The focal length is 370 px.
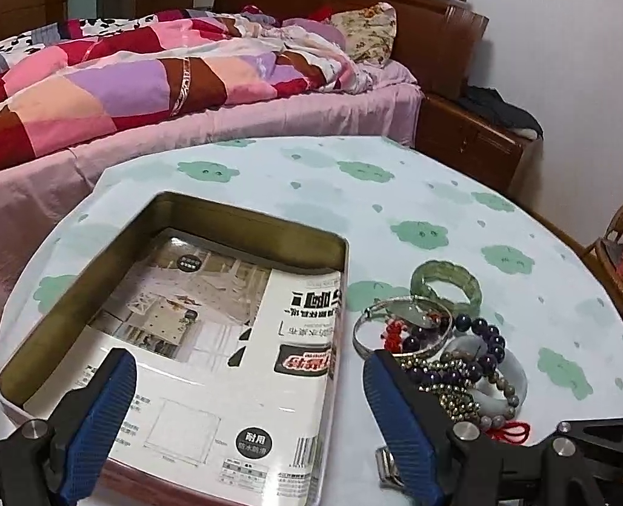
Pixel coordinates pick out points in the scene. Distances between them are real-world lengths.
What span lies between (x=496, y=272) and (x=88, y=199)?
1.418ft

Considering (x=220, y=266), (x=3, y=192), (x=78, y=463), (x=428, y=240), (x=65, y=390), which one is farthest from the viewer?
(x=3, y=192)

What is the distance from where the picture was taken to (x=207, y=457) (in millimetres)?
161

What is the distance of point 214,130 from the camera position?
2.973 feet

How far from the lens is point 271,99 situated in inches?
43.05

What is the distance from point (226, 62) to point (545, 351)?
110.1 cm

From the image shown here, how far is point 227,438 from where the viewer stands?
0.567 feet

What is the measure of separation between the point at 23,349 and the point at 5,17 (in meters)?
3.214

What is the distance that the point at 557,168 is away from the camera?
155.7 centimetres

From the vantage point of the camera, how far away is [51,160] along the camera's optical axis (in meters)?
0.626

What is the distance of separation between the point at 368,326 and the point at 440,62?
171.2 centimetres

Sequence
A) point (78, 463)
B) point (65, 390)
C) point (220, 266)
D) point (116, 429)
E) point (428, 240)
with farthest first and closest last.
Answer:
point (428, 240), point (220, 266), point (65, 390), point (116, 429), point (78, 463)

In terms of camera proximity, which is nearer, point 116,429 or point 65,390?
point 116,429

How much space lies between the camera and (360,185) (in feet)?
1.378

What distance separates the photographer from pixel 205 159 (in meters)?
0.399

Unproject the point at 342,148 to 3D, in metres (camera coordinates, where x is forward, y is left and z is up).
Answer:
(0.481, -0.044, 0.137)

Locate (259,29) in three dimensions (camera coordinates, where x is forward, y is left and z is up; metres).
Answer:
(1.491, 0.200, 1.033)

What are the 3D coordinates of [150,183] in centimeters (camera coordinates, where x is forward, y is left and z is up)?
(33.9, 15.7, 7.0)

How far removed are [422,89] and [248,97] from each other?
1022mm

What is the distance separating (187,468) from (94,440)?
102mm

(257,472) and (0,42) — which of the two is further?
(0,42)

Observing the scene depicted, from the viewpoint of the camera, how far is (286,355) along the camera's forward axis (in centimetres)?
22.7
